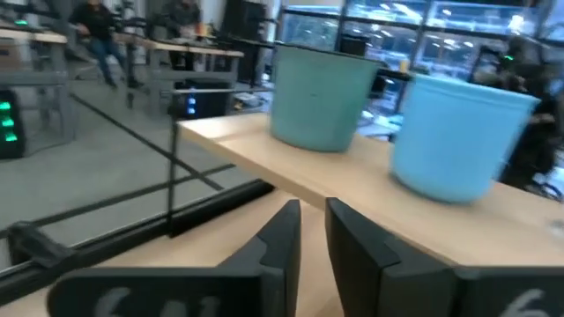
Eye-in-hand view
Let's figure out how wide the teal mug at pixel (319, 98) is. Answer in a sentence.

My estimate is 9.5cm.

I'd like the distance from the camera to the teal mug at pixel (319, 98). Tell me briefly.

Roughly 27.3cm from the viewpoint.

